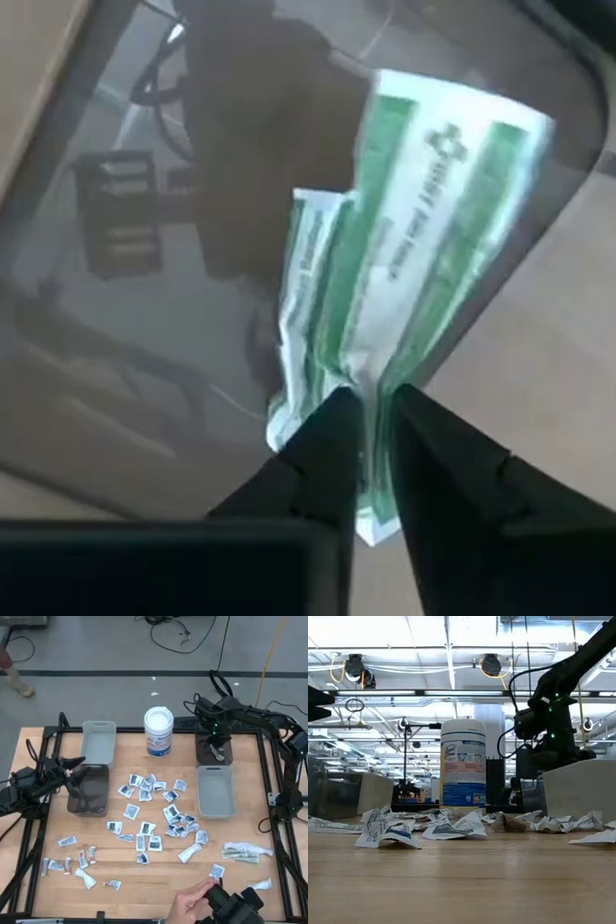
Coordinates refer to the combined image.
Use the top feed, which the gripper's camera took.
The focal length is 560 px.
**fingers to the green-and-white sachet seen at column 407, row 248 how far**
approximately 3.3 cm

